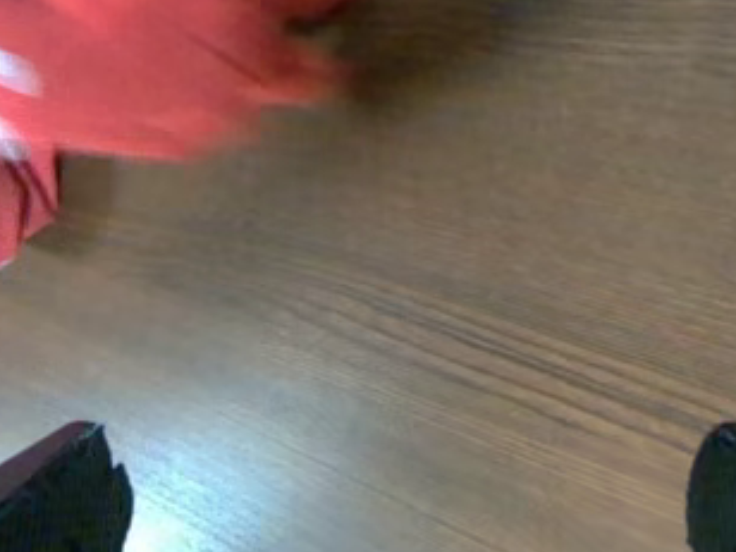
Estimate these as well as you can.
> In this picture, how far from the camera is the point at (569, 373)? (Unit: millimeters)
361
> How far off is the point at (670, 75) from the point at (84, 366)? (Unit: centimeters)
42.3
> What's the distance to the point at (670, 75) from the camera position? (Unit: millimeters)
352
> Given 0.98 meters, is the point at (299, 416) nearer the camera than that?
Yes.
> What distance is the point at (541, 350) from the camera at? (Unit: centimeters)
37.0
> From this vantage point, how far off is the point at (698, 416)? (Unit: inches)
12.9
